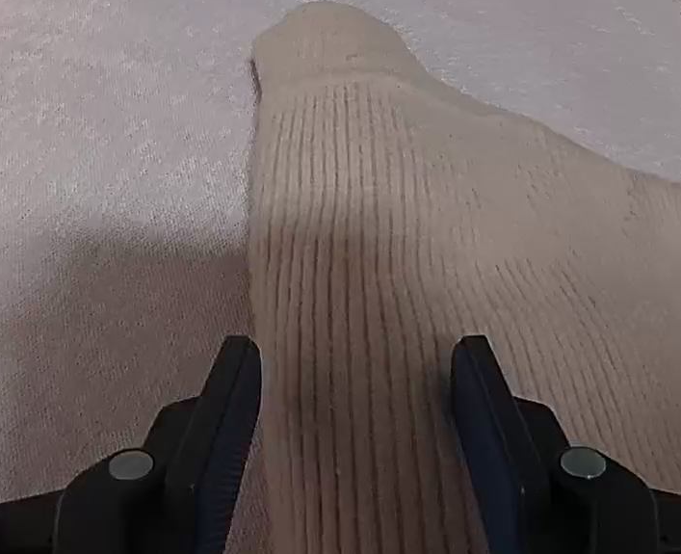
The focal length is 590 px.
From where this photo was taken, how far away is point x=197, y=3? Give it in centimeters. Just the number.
26.3
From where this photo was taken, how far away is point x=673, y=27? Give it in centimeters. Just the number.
52.6
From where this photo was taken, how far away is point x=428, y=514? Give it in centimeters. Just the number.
11.2
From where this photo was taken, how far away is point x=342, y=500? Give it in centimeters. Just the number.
11.8
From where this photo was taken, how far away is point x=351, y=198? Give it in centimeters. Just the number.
16.7
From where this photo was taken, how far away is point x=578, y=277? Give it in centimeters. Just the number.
16.5
